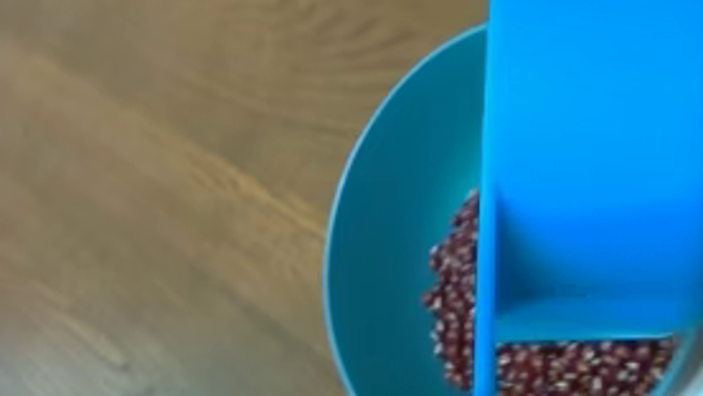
At what distance from the camera does the surface at (x=465, y=222) appear?
=> 14.0 in
How much distance separates the camera from the surface at (x=87, y=176)?
=> 28.5 in
Is it more than 50 in from the camera to the surface at (x=290, y=135)? Return a boolean.
=> false
